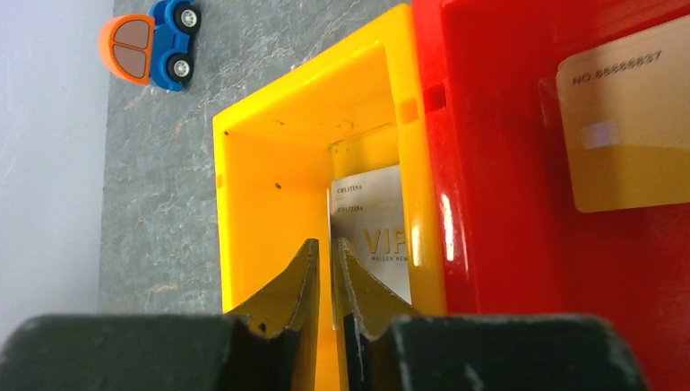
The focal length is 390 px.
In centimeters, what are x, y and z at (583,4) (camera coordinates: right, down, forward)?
(7.1, -5.7, 11.8)

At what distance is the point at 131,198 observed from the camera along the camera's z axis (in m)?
0.50

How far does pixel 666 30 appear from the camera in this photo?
126 mm

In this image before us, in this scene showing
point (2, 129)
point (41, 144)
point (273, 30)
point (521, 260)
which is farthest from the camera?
point (41, 144)

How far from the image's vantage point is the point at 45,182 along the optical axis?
587 millimetres

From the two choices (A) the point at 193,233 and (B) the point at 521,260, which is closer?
(B) the point at 521,260

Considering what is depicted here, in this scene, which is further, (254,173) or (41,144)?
(41,144)

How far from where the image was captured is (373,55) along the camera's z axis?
0.13 metres

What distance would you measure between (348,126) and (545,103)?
0.308 feet

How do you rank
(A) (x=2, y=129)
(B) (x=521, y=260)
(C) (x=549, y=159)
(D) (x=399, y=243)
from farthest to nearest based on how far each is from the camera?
(A) (x=2, y=129) > (D) (x=399, y=243) > (C) (x=549, y=159) > (B) (x=521, y=260)

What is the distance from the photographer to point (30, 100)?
1.854ft

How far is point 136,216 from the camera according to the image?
0.49 metres

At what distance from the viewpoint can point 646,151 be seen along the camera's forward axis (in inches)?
5.04

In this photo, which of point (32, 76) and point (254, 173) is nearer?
point (254, 173)

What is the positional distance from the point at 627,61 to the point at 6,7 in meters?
0.74

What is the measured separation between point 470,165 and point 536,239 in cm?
4.7

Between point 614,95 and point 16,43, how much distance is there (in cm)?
73.3

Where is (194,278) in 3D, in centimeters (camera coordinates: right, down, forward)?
(-14.7, 8.1, 37.1)

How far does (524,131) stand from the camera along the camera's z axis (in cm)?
14.0

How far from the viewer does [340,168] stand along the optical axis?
0.772ft

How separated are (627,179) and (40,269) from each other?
75.3 centimetres

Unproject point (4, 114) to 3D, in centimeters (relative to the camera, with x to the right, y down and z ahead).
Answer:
(-50.0, -11.9, 54.5)

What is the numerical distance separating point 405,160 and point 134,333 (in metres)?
0.10
